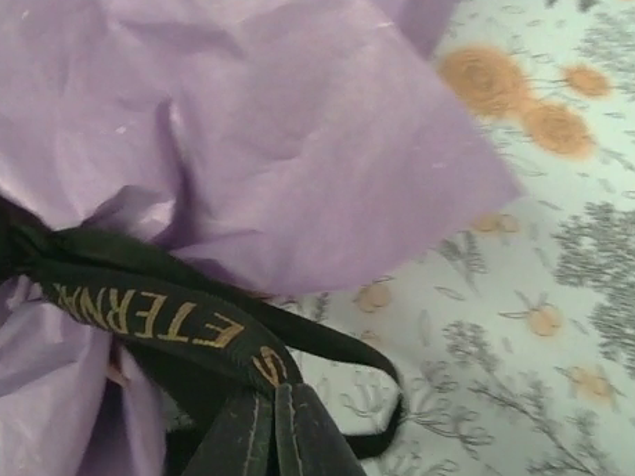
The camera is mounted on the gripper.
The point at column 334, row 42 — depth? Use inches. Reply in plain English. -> The point at column 334, row 42 lies at roughly 7 in from the camera.
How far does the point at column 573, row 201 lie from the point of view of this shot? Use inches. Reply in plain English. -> The estimated depth of the point at column 573, row 201 from the camera is 11 in.
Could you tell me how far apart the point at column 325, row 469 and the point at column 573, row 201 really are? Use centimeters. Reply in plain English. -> A string stretched from the point at column 325, row 469 to the point at column 573, row 201 would measure 24 cm.
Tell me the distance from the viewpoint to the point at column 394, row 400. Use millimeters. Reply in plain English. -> From where the picture was taken, the point at column 394, row 400 is about 219 mm away.
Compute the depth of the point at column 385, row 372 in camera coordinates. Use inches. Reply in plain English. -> From where the picture was taken, the point at column 385, row 372 is about 9 in away.
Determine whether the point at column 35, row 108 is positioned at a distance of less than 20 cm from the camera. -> yep
